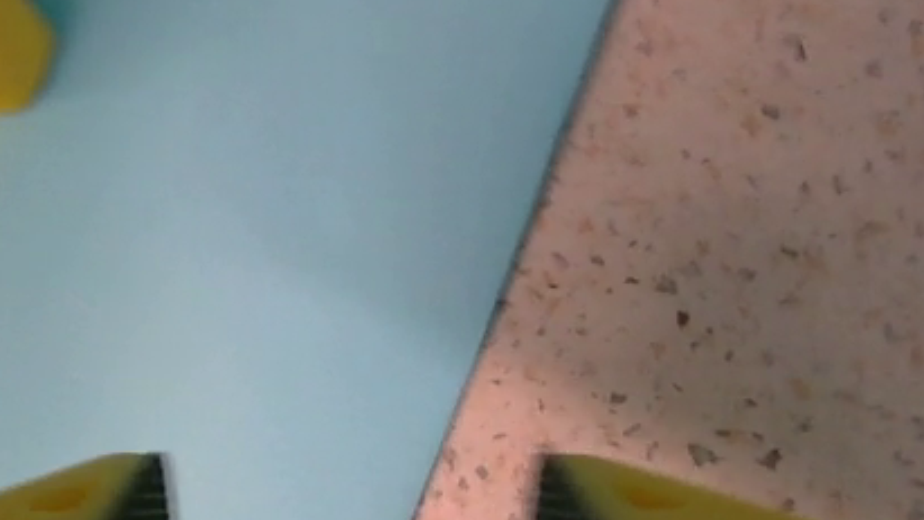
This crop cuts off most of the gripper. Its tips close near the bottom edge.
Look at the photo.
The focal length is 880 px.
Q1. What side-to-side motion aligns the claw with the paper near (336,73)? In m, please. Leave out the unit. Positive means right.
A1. -0.002

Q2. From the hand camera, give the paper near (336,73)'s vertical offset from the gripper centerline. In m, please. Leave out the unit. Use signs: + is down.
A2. -0.015

